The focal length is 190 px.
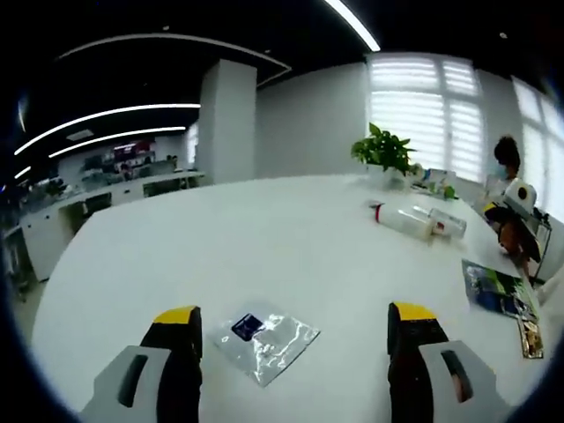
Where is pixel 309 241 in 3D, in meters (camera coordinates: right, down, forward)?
(0.029, 0.028, 0.288)

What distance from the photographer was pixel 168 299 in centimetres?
14.4

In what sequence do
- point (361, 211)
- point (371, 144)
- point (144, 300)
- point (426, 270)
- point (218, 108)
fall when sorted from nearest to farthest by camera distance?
point (144, 300), point (426, 270), point (361, 211), point (371, 144), point (218, 108)

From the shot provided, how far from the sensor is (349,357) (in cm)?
10.1

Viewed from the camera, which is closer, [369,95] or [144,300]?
[144,300]

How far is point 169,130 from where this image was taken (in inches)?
176.44

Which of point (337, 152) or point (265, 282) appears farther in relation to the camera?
point (337, 152)

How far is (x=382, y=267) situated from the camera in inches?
8.35

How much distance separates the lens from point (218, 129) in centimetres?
237.9

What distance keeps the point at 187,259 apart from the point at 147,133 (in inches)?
250.36

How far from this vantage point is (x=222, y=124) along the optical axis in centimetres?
240.0

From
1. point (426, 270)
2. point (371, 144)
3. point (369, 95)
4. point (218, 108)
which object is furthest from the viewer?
point (218, 108)

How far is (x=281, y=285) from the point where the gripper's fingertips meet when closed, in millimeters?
61

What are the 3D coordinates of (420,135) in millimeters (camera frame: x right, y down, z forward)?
(1663, -1125, 1779)

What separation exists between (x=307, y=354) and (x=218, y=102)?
9.998 ft

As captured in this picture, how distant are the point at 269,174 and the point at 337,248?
3.48m

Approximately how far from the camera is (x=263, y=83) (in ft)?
10.23

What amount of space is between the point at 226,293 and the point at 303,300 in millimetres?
75

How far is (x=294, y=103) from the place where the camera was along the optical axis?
282.6cm

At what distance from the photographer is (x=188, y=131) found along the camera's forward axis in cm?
474.8

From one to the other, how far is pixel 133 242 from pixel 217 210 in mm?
229

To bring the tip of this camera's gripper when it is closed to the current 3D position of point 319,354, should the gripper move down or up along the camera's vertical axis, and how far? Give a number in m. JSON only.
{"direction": "down", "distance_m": 0.041}

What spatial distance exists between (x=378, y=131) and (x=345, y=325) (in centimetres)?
112.7

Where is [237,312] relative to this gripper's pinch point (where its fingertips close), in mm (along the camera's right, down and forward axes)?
(-44, 27, 19)

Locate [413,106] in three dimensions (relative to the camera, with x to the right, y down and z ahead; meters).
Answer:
(1.613, -1.538, 1.705)

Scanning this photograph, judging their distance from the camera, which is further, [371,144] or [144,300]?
[371,144]

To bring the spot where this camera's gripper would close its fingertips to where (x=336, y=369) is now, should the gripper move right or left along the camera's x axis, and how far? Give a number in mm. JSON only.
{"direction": "right", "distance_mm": 32}
